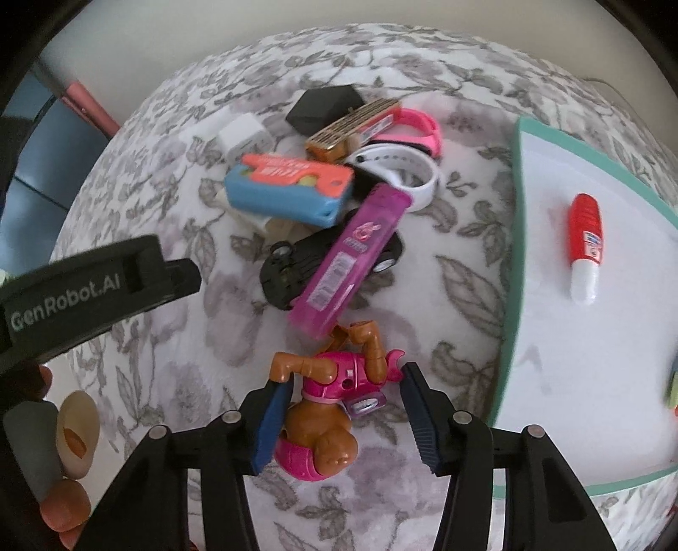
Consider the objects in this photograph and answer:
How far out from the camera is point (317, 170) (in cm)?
12.3

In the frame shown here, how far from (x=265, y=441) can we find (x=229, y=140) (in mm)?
213

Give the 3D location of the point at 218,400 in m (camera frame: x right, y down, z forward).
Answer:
(-0.080, 0.065, 0.144)

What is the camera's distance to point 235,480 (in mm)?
47

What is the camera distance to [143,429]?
150 millimetres

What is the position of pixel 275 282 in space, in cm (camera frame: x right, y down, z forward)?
(-3.4, -0.8, 12.7)

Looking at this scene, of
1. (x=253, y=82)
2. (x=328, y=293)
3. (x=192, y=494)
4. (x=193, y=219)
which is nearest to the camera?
(x=328, y=293)

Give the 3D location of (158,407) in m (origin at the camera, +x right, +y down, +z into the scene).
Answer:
(-0.143, 0.085, 0.151)

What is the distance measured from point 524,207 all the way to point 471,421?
0.107m

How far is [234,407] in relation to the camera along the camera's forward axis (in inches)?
5.56

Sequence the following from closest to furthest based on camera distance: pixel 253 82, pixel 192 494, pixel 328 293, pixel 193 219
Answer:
1. pixel 328 293
2. pixel 192 494
3. pixel 193 219
4. pixel 253 82

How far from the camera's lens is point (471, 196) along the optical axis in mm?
144

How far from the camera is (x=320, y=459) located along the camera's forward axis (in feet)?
0.281

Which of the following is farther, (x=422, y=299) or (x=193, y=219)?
(x=193, y=219)

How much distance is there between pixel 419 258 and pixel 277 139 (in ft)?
0.524

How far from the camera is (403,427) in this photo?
0.122m

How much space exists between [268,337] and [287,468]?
7.9 centimetres

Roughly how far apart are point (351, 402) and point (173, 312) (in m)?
0.152

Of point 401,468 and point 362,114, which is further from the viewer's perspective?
point 362,114

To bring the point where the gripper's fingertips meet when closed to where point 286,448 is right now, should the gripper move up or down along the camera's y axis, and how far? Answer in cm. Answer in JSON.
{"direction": "down", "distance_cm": 2.4}

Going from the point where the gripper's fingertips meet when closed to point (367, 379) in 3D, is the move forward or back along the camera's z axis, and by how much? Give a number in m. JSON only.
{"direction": "back", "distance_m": 0.030}

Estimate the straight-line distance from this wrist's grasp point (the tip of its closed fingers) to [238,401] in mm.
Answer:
72

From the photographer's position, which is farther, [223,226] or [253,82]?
[253,82]

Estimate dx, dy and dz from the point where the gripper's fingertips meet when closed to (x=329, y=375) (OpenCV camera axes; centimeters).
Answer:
(-0.6, -0.7, -3.3)

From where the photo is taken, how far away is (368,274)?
0.475 ft

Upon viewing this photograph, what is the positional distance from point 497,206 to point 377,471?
6.83 inches

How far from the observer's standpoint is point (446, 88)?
0.562ft
